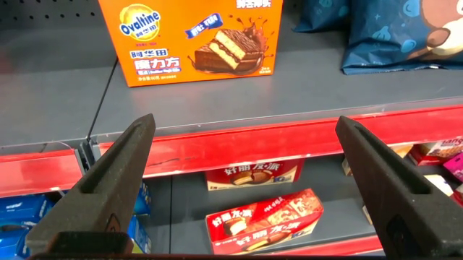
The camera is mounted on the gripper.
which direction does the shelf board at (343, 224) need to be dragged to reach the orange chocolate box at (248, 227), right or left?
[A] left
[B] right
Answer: [A]
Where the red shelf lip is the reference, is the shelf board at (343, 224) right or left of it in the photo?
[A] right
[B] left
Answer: [A]
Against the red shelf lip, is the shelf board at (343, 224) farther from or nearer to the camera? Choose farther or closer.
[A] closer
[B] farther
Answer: [B]
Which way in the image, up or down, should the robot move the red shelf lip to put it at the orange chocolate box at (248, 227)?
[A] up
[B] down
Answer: [B]
